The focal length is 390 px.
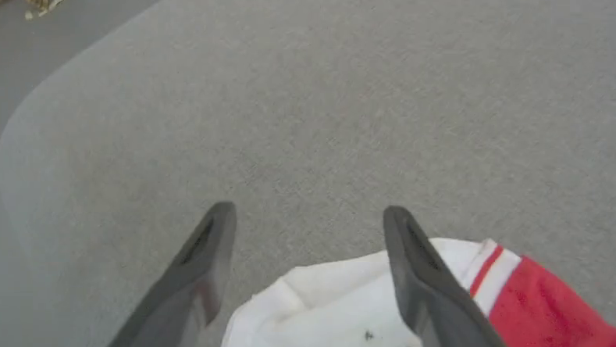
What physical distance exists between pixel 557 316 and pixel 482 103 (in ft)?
0.433

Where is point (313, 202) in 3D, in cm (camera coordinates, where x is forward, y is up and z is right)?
(22.9, -1.8, 0.4)

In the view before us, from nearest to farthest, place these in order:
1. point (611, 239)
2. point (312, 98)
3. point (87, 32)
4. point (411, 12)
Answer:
point (611, 239) → point (312, 98) → point (411, 12) → point (87, 32)

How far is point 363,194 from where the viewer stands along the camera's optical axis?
8.89 inches

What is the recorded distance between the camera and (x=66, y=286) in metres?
0.242

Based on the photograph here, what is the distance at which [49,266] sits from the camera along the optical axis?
253mm

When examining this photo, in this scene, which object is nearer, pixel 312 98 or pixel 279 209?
pixel 279 209

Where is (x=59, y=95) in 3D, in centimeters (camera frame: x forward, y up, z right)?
(34.3, 7.1, -22.6)

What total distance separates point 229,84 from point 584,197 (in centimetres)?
24.1

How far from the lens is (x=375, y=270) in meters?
0.200

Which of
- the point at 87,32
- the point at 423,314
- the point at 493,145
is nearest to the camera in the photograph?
the point at 423,314

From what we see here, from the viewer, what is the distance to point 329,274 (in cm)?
20.4

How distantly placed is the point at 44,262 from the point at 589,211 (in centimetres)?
33.3

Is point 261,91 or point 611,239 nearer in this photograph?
point 611,239

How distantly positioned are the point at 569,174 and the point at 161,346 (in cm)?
22.4

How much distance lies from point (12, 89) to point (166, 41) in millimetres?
999

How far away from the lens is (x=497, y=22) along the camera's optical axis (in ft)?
0.955

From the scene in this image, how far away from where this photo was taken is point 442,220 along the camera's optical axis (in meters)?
0.209

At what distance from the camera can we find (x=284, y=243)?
0.219m

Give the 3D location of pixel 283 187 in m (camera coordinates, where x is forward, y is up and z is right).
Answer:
(0.239, -0.009, -0.015)

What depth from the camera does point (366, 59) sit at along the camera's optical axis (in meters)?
0.287

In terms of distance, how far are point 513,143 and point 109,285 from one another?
258mm

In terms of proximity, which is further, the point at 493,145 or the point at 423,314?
the point at 493,145
